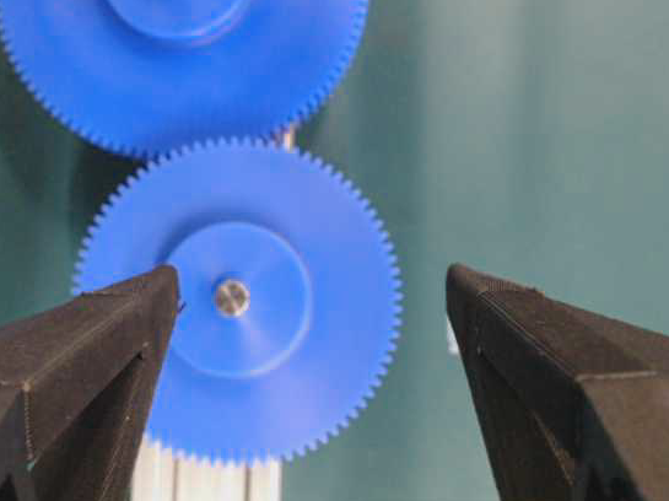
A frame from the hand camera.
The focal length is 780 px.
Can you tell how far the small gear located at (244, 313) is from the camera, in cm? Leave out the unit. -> 27.7
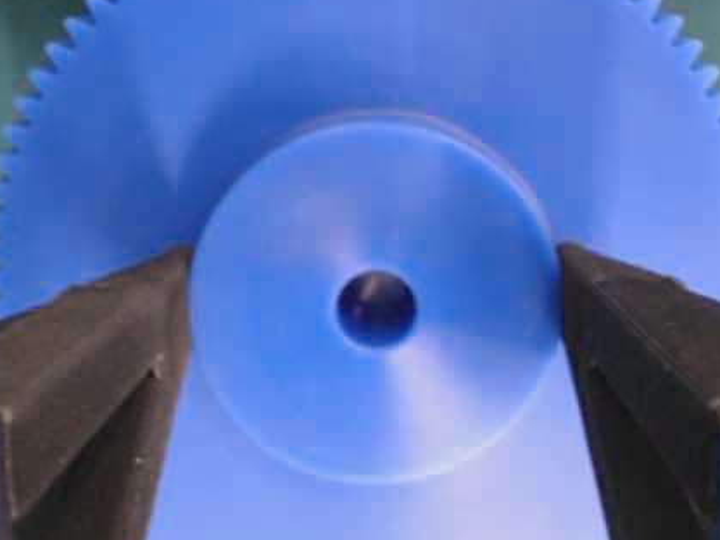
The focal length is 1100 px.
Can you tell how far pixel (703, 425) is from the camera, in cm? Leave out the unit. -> 9.6
